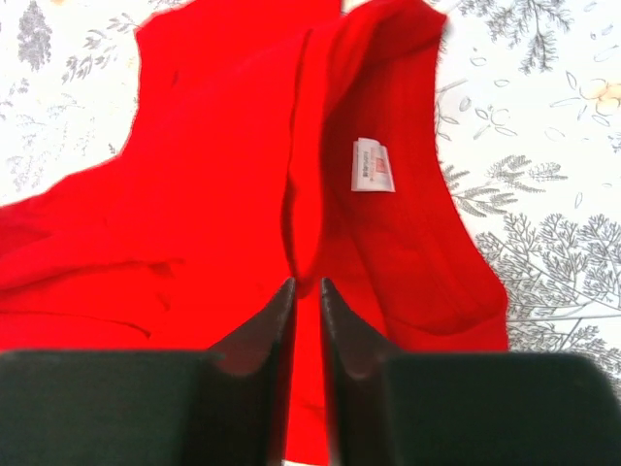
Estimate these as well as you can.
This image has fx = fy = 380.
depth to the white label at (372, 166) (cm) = 19
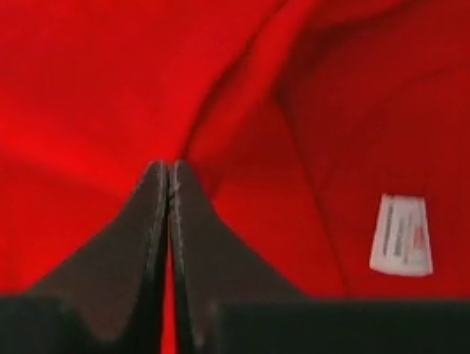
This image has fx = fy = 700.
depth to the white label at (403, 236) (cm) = 24
